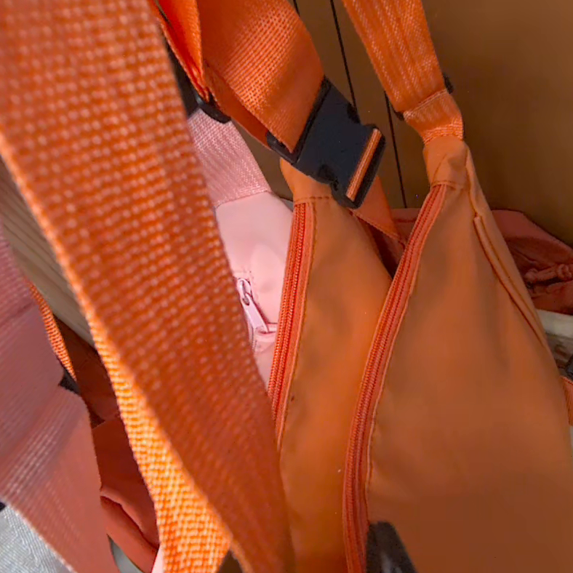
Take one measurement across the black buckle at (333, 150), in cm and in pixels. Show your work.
True span ≈ 3.8 cm
Edge pixels: (308, 176), (360, 123)
Span in the image = √((360 - 308)² + (176 - 123)²) = 74 px
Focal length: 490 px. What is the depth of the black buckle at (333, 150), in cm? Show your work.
Depth = focal length · true span / span in the image = 490 · 3.8 / 74 = 25.2 cm
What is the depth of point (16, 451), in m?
0.12
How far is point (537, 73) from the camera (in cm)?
33.2
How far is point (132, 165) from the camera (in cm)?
6.5
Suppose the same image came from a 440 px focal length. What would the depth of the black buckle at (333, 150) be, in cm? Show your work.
Depth = focal length · true span / span in the image = 440 · 3.8 / 74 = 22.6 cm
